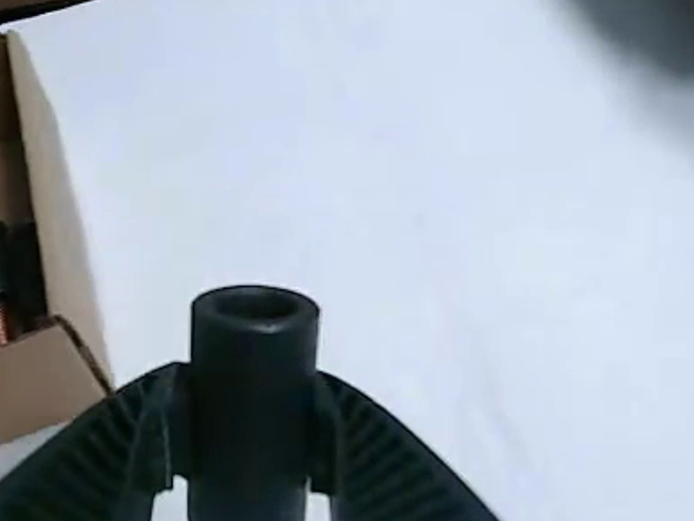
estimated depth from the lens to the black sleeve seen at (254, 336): 5 inches
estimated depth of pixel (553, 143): 12 inches
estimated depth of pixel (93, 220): 12 inches
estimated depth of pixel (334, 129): 13 inches
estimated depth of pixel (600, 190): 12 inches
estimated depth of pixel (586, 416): 10 inches
